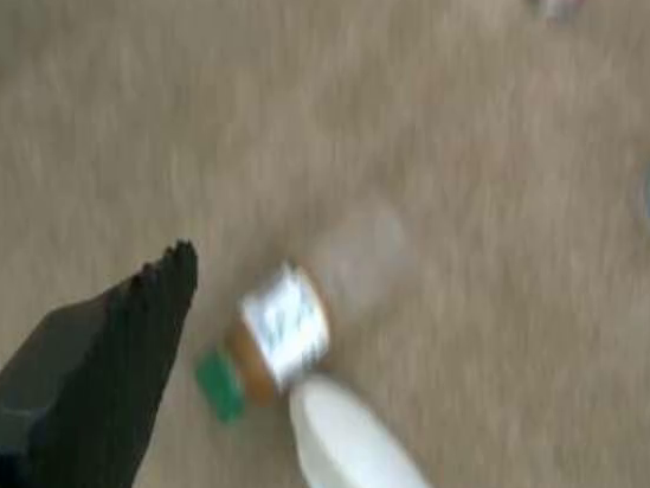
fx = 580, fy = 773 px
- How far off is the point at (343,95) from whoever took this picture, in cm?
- Close to 49.4 centimeters.
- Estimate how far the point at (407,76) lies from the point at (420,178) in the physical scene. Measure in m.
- That's roughly 0.073 meters.
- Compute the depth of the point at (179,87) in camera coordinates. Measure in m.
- Roughly 0.462 meters from the viewpoint.
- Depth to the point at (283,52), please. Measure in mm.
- Estimated at 489 millimeters.
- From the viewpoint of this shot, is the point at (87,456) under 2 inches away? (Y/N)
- N
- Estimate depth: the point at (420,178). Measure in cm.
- Around 49.4 centimeters.
